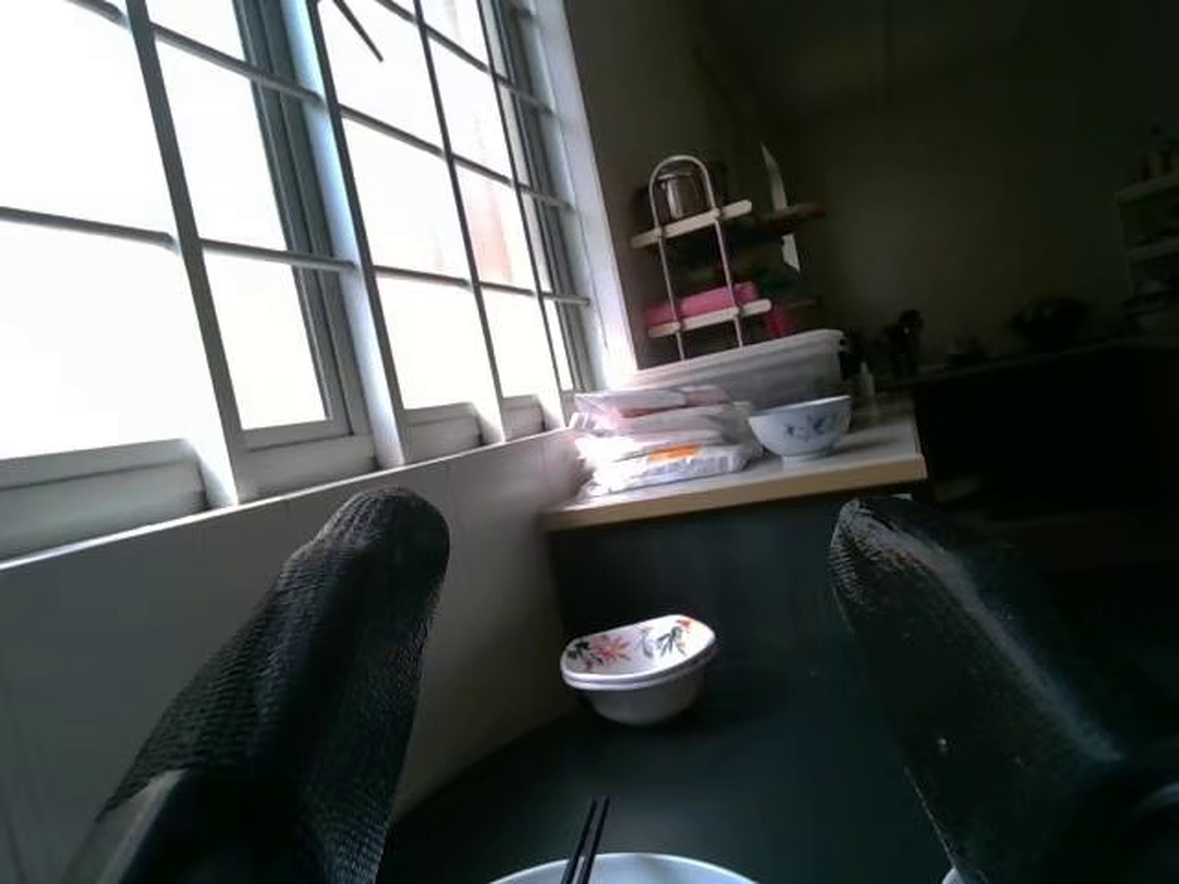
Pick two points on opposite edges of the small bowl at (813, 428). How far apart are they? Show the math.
Actual size ≈ 9.7 cm
Edge pixels: (758, 439), (848, 422)
Apparent size = √((848 - 758)² + (439 - 422)²) = 92 px
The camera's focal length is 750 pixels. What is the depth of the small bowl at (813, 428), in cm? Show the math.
Distance from the camera = focal length × actual size / apparent size = 750 × 9.7 / 92 = 79.1 cm
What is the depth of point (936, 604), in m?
0.074
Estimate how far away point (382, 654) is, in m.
0.076
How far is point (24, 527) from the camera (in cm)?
42.9
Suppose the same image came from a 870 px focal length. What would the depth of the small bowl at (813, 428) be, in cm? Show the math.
Distance from the camera = focal length × actual size / apparent size = 870 × 9.7 / 92 = 91.7 cm
